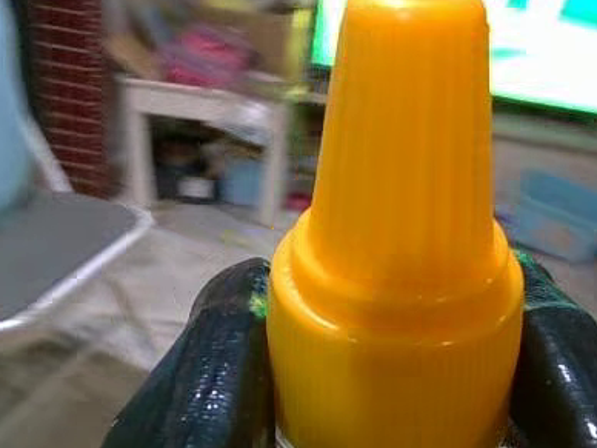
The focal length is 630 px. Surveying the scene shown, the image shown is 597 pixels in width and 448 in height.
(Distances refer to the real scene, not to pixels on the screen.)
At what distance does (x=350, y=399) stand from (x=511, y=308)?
0.019 metres

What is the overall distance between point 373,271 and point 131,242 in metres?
0.965

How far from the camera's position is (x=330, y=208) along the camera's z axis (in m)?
0.064

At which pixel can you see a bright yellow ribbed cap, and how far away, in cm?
(394,225), 6.0 cm

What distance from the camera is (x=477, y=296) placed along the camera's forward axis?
0.202ft

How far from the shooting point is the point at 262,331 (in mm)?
74

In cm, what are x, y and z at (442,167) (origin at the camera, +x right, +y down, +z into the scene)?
(1.4, -0.5, 6.0)

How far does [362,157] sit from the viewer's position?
2.42 inches

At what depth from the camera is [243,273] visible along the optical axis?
88 millimetres

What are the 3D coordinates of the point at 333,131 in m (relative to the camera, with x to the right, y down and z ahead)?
(0.004, -0.009, 0.065)

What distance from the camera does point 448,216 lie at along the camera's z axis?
60mm

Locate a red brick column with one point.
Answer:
[62, 25]

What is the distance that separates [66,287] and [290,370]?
0.864m

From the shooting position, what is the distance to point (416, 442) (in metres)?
0.066

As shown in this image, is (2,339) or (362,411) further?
(2,339)

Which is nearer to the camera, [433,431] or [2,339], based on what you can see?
[433,431]

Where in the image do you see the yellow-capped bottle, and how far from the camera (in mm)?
(394, 193), 60 mm

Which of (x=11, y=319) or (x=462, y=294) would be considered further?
(x=11, y=319)

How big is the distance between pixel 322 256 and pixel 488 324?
0.018 m

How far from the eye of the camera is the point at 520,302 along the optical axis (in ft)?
0.217
